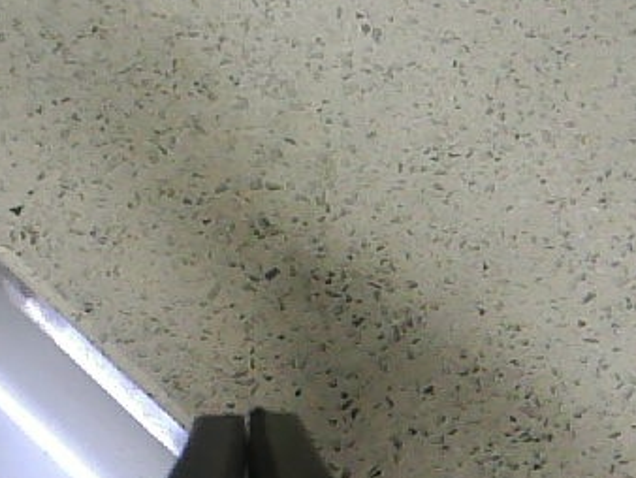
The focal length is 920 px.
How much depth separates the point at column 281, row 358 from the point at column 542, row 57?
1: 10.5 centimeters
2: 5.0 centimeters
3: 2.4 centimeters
2
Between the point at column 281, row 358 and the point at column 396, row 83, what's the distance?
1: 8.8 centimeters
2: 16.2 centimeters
1
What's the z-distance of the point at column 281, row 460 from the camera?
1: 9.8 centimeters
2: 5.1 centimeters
1
